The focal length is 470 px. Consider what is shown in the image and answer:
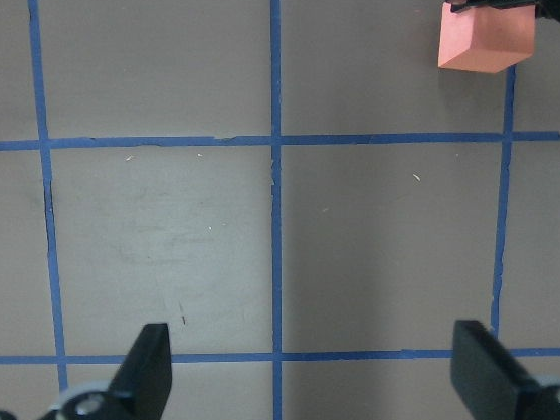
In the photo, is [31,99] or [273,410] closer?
[31,99]

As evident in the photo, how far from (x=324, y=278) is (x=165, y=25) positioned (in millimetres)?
307

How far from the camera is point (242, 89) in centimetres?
47.8

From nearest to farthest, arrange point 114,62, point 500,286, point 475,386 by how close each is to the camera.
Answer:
point 475,386
point 114,62
point 500,286

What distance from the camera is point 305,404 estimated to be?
0.527 m

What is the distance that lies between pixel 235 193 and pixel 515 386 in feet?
1.322

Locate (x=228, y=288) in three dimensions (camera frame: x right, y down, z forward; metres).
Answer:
(-0.055, 0.085, 0.507)

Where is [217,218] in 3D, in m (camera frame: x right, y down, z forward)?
(-0.066, 0.009, 0.496)

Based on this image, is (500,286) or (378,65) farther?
(500,286)

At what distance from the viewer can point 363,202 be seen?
19.54 inches

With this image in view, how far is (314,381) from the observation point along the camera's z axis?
0.523 metres

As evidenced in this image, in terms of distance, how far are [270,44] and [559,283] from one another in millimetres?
401

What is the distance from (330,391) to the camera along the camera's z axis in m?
0.525

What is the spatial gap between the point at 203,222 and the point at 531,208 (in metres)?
0.348

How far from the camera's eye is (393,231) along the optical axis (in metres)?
0.501

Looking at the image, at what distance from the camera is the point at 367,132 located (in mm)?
487

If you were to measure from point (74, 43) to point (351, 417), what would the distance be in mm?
497

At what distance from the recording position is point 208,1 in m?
0.466

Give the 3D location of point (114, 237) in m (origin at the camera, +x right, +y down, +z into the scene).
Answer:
(-0.176, 0.029, 0.497)

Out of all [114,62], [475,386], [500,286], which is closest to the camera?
[475,386]

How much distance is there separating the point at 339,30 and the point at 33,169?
13.53 inches

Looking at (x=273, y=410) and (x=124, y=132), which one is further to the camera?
(x=273, y=410)

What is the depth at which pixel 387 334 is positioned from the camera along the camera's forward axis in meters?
0.517
